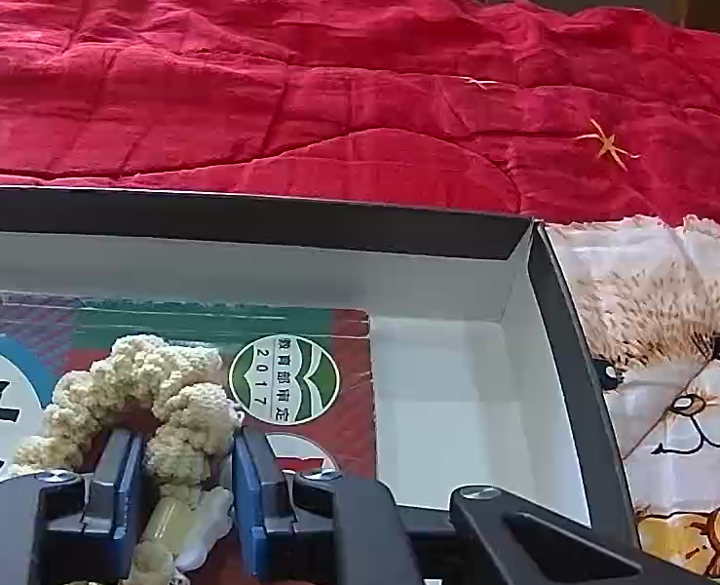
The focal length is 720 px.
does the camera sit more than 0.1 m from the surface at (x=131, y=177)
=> Yes.
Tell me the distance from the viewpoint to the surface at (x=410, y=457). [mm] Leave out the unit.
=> 183
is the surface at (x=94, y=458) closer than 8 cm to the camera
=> No.
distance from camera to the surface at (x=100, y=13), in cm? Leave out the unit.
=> 35.7
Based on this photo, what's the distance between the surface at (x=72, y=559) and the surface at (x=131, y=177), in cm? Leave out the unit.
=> 20.8
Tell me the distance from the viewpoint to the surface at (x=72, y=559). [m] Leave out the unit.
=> 0.082
